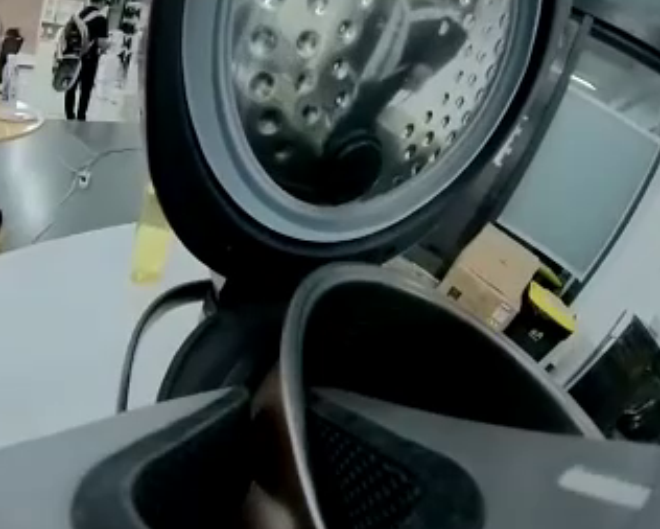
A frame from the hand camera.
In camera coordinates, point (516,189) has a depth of 243.4 cm.
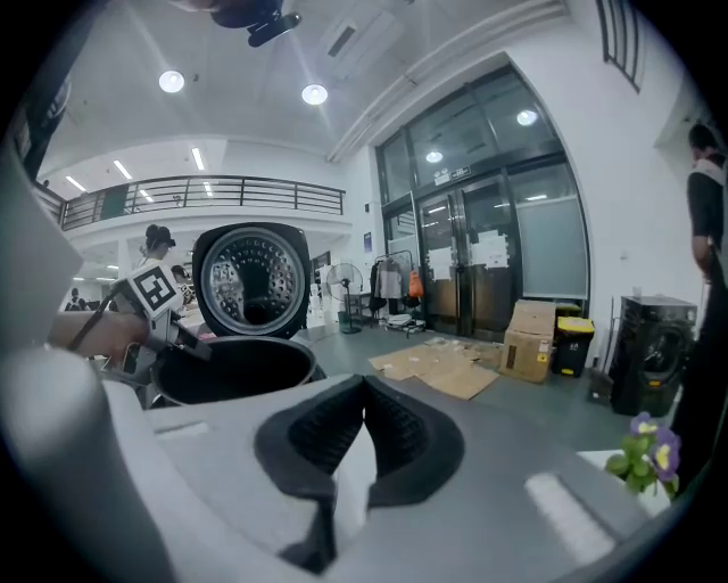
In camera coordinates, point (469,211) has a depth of 226.8 cm.
